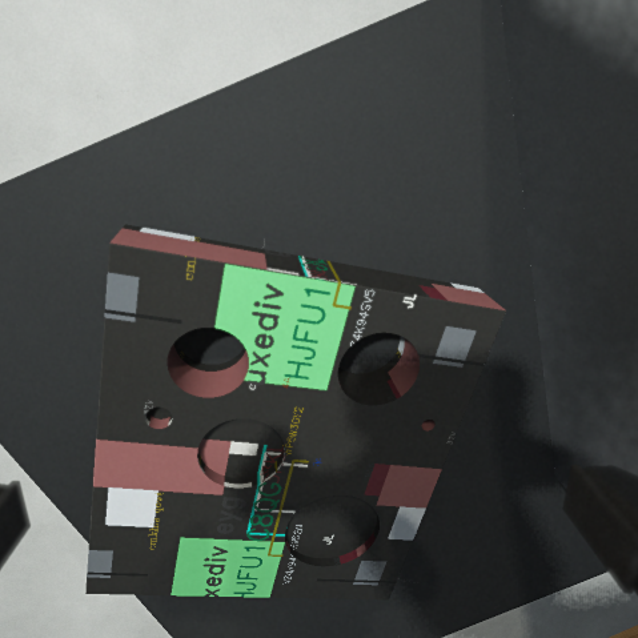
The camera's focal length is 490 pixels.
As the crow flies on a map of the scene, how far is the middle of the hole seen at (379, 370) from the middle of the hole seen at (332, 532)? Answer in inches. 3.6
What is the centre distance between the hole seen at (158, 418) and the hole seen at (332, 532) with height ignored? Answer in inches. 4.1
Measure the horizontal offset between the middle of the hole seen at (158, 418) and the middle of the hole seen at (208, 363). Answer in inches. 1.3
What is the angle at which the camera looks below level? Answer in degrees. 64
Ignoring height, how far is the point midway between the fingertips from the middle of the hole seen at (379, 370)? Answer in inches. 2.7
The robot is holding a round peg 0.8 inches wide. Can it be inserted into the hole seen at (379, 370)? Yep.
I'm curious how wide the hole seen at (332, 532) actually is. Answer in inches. 1.9
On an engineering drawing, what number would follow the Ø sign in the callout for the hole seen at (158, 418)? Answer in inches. 0.4
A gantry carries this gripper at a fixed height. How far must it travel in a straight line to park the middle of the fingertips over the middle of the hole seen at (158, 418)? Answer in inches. 3.2
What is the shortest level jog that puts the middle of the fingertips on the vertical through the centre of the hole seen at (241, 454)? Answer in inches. 3.6
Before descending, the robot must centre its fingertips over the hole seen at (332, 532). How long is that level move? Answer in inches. 5.7
